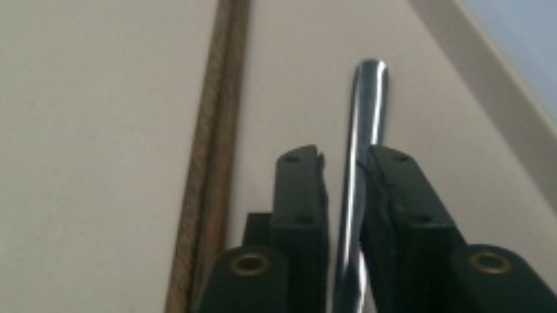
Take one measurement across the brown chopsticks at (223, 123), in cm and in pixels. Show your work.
Physical size ≈ 1.2 cm
Opposite edges: (198, 120), (237, 126)
Size in the image = sqrt((237 - 198)^2 + (126 - 120)^2) = 39 px
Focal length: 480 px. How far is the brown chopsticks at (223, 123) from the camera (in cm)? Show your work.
Depth = focal length * physical size / size in the image = 480 * 1.2 / 39 = 14.8 cm
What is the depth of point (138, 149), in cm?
13.9
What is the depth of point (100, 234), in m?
0.13
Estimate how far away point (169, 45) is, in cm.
15.4
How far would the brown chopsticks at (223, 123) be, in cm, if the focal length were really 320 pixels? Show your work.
Depth = focal length * physical size / size in the image = 320 * 1.2 / 39 = 9.8 cm
